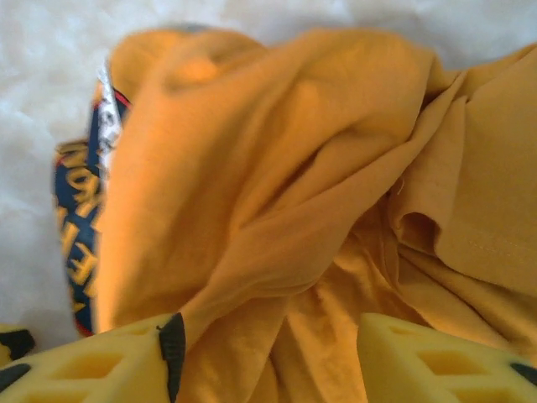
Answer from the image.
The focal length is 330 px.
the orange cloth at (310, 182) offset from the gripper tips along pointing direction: 4.6cm
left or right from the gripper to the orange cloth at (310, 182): right
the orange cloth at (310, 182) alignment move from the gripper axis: 1.5cm right and 2.6cm up
